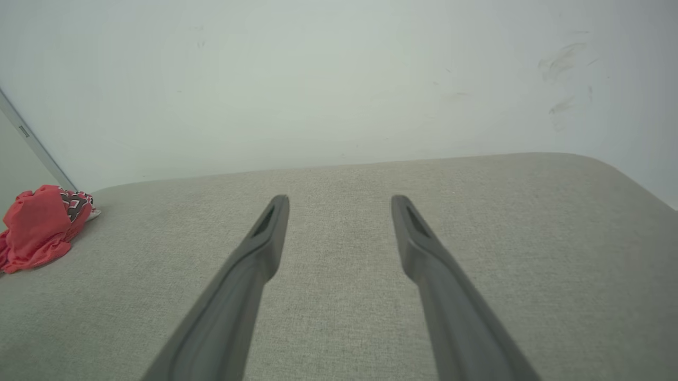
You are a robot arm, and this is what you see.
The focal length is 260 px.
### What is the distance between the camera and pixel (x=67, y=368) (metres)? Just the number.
0.232

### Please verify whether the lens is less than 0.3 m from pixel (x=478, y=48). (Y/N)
N.

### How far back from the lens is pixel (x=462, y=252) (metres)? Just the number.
0.268

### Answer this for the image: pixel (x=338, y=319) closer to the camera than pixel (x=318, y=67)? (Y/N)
Y.

